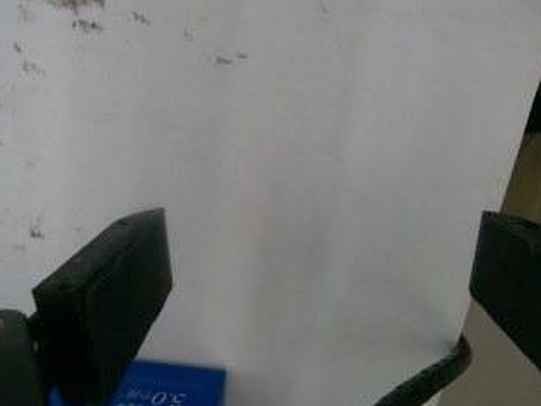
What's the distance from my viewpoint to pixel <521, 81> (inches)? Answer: about 7.2 in
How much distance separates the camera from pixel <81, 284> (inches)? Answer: about 2.5 in
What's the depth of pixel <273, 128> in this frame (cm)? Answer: about 19.5 cm
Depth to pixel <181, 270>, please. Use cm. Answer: about 21.7 cm
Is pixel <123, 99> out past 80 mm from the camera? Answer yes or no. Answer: yes
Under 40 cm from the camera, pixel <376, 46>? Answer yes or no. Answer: yes
